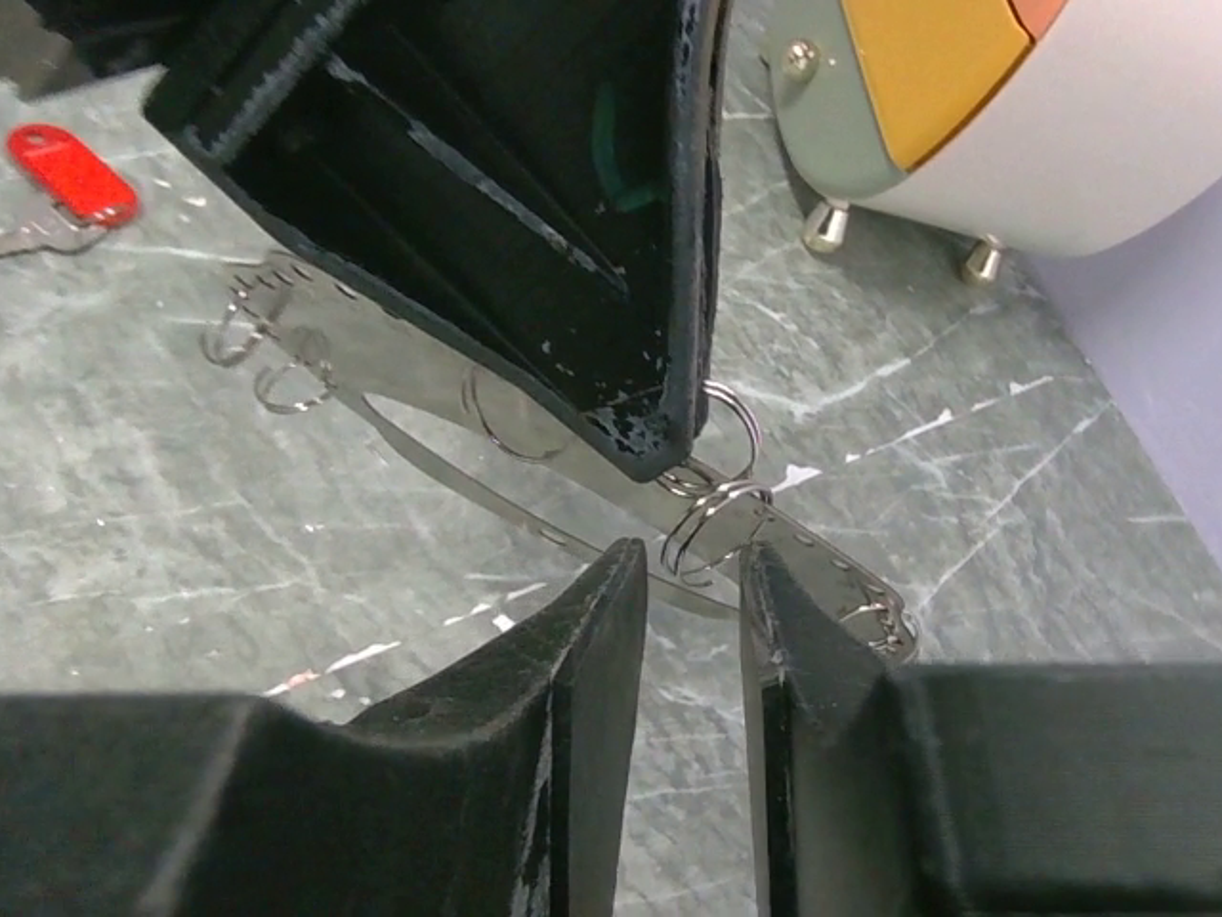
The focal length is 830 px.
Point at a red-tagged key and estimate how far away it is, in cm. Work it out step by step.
Pixel: (54, 157)
Opposite edges: (18, 128), (126, 221)
Apparent size = sqrt((126 - 18)^2 + (221 - 128)^2) = 143 px
Physical size: about 5.1 cm
Distance from the camera = focal length * physical size / apparent size = 830 * 5.1 / 143 = 29.6 cm
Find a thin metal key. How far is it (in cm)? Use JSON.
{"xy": [50, 230], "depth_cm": 29.2}
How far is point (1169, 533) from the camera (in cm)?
53.7
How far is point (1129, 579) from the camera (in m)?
0.50
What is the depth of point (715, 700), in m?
0.34
